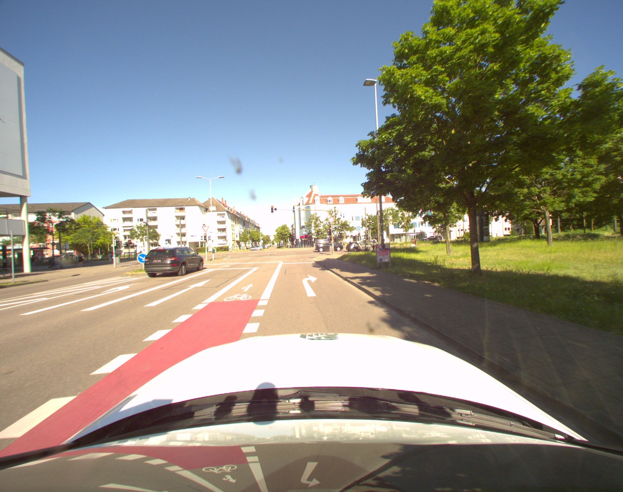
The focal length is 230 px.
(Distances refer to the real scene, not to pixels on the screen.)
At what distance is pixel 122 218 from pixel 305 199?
56.1 metres

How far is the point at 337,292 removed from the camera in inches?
288

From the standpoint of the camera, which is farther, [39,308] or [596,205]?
[596,205]

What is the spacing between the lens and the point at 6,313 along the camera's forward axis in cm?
616

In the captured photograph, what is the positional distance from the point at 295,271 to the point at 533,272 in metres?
10.4

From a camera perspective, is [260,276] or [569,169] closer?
[260,276]

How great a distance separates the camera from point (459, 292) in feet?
19.1

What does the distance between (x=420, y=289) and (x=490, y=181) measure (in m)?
4.45

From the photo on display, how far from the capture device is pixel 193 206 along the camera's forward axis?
73.2 m

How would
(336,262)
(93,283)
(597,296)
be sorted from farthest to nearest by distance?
1. (336,262)
2. (93,283)
3. (597,296)

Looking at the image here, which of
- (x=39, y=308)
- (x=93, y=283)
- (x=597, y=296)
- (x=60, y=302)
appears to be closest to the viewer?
(x=597, y=296)

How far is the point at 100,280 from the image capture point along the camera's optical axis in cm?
1265

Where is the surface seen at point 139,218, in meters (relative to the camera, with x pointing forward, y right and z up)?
(71.37, -54.16, 8.05)

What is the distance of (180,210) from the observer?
73885 mm

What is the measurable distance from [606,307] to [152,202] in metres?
91.7

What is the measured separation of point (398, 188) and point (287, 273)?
709 cm

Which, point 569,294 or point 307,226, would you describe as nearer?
point 569,294

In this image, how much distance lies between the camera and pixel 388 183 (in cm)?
802

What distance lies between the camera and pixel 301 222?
76458 millimetres

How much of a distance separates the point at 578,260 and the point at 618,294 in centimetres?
800

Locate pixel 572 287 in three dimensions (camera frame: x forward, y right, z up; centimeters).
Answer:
(508, 559, -93)

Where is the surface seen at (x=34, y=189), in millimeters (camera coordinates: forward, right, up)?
(21232, -25681, 4928)

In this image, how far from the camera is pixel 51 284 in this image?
12.8 metres
